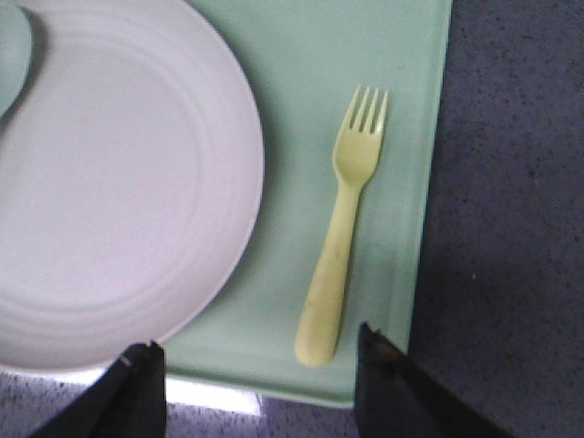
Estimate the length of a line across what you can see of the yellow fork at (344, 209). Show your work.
Real span ≈ 16.3 cm
Opposite edges: (313, 366), (369, 88)
Span in pixels = √((369 - 313)² + (366 - 88)²) = 284 px
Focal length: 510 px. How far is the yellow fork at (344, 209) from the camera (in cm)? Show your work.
Distance = focal length × real span / span in pixels = 510 × 16.3 / 284 = 29.3 cm
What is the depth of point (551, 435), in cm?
27.9
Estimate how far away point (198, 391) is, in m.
0.292
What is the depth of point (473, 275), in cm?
29.0
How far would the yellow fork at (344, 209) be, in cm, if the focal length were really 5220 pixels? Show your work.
Distance = focal length × real span / span in pixels = 5220 × 16.3 / 284 = 299.6 cm
